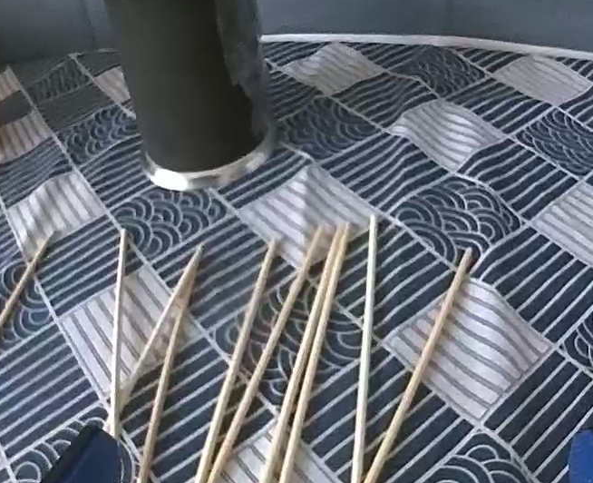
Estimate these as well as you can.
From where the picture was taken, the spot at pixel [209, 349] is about 33 cm away.
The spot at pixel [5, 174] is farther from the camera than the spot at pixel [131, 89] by 8 cm.
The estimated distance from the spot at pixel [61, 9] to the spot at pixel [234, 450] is 56 cm.
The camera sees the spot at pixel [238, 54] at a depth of 37 cm.
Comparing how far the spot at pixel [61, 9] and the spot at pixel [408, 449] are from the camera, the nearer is the spot at pixel [408, 449].
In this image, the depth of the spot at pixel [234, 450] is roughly 28 cm.
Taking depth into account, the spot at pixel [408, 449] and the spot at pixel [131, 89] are 31 cm apart.
